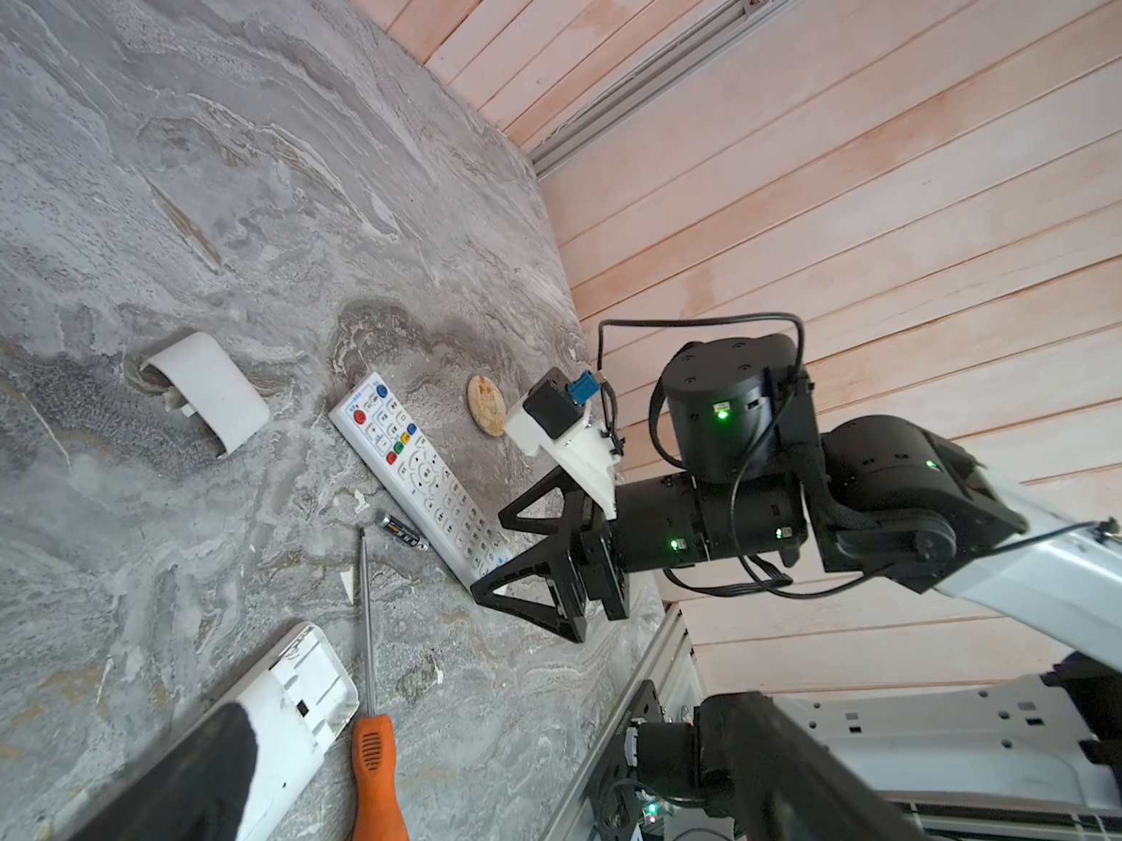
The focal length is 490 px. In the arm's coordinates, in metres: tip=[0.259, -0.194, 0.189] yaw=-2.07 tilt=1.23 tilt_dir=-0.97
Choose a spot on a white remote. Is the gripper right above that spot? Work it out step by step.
White remote: at (371, 420)
Going straight down, the gripper lands at: (126, 746)
Error right in the image: about 0.080 m
Error up in the image: about 0.172 m
Image right, in the arm's axes = (cos(yaw), sin(yaw)) = (cos(-2.07), sin(-2.07)) = (-0.479, -0.878)
Image up, in the arm's axes = (-sin(yaw), cos(yaw)) = (0.878, -0.479)
Move = error right * image right + error up * image up = 0.080 * (-0.479, -0.878) + 0.172 * (0.878, -0.479) = (0.113, -0.153) m
Goal = tip + move = (0.259, -0.194) + (0.113, -0.153) = (0.372, -0.347) m
Length of the move = sqrt(0.113^2 + (-0.153)^2) = 0.190 m
Lined up (within 0.02 m)? 0.190 >= 0.02, so no
